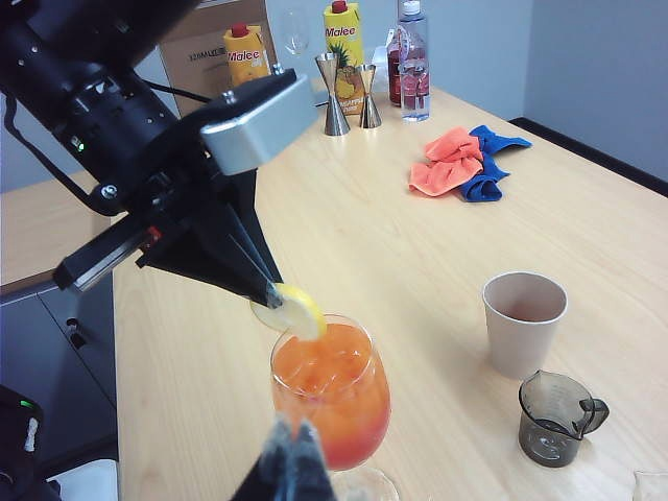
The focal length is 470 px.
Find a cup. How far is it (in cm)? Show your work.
Location: (559, 411)
Edges: (524, 450), (578, 383)
Size in pixels = √((578 - 524)² + (450 - 383)²) = 86 px
Real size ≈ 7.7 cm
Distance = focal length × real size / size in pixels = 470 × 7.7 / 86 = 42.1 cm
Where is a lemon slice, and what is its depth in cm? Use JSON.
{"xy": [300, 315], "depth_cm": 30.0}
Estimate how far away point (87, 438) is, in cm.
121.2
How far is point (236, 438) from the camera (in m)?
0.481
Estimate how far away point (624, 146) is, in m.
2.102
